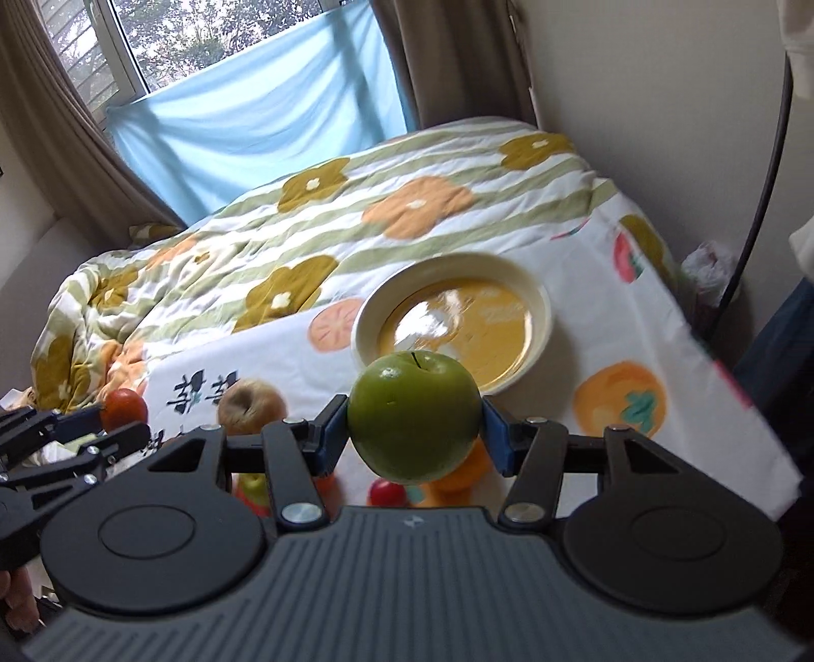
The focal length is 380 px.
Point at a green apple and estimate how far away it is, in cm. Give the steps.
Location: (413, 408)
Edge pixels: (347, 417), (481, 417)
Span in the image = 481 - 347 = 134 px
Actual span ≈ 4.5 cm
Depth = focal length * actual span / span in the image = 380 * 4.5 / 134 = 12.8 cm
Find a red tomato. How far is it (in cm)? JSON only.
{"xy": [385, 495], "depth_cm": 27.0}
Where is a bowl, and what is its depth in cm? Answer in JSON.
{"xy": [478, 309], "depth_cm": 39.9}
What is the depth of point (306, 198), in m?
1.177
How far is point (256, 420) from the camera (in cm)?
31.8
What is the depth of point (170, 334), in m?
0.910
